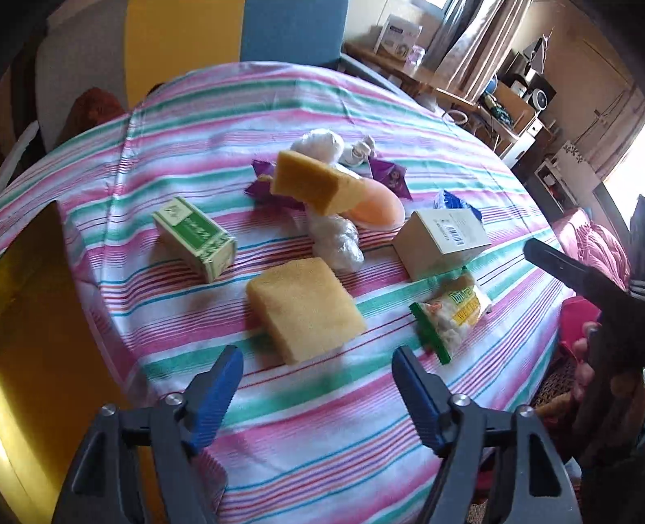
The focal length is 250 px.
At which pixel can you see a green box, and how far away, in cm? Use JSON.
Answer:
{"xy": [194, 239], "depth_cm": 16.5}

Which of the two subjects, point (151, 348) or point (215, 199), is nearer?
point (151, 348)

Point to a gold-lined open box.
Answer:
(33, 322)

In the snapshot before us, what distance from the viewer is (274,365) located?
0.540 ft

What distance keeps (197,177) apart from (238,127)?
0.112 meters

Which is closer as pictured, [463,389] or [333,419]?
[333,419]

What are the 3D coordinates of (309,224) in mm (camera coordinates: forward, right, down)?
(217, -11, -33)

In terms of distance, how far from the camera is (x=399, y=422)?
16.1 centimetres

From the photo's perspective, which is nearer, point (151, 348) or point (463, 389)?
point (151, 348)

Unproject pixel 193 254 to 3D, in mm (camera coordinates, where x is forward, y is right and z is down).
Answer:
(160, -91, -6)

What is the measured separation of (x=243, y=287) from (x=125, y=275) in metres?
0.111

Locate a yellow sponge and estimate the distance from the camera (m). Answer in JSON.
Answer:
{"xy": [306, 308], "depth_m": 0.159}

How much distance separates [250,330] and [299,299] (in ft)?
0.155

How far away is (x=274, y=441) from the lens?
0.135 metres

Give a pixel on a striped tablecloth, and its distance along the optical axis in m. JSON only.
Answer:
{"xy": [322, 424], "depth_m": 0.150}

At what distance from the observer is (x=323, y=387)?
0.540 ft

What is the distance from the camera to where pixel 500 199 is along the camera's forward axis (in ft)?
1.379

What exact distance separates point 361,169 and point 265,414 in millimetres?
294

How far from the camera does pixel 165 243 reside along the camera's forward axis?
0.599 feet

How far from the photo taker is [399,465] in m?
0.140

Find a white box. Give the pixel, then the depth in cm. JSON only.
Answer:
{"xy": [440, 241], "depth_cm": 20.7}

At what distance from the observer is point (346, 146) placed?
30.5cm
